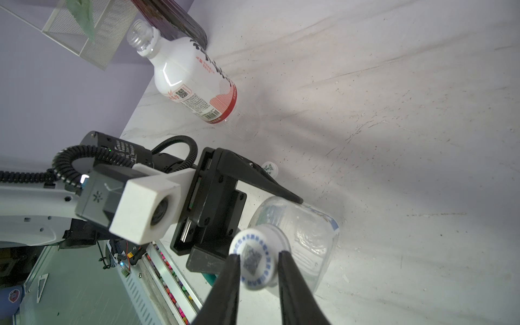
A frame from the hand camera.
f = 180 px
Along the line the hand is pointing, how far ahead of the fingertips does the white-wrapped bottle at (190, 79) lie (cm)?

16.2 cm

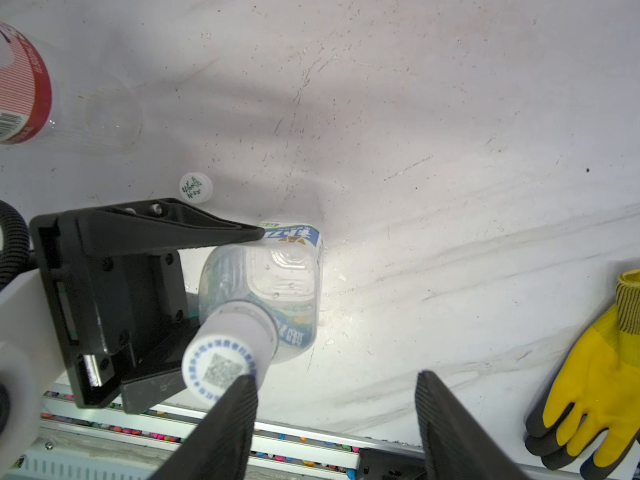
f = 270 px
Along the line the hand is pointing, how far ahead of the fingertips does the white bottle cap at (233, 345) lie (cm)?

0.8 cm

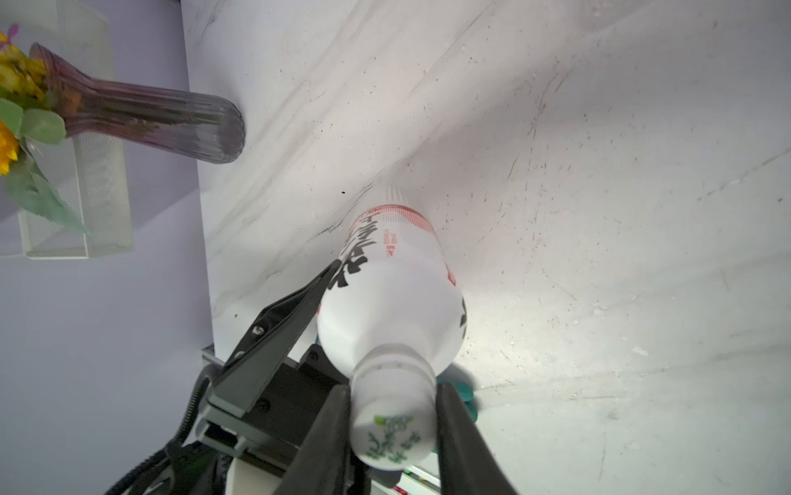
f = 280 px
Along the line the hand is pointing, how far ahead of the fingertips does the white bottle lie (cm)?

2.8 cm

